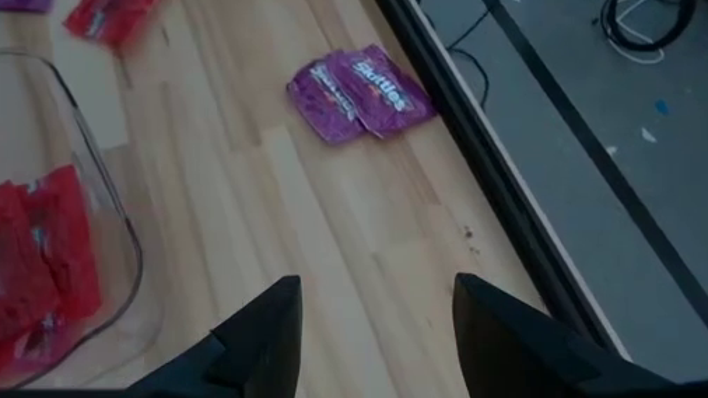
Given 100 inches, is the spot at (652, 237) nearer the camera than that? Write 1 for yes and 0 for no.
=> 1
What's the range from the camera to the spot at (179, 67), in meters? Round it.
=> 0.38 meters, roughly.
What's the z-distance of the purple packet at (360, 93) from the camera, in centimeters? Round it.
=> About 39 centimeters.
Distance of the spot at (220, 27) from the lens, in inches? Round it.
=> 16 inches from the camera.
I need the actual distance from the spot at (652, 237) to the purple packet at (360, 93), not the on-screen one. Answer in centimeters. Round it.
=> Somewhere around 143 centimeters.
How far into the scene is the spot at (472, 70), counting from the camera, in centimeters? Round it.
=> I'd estimate 167 centimeters.
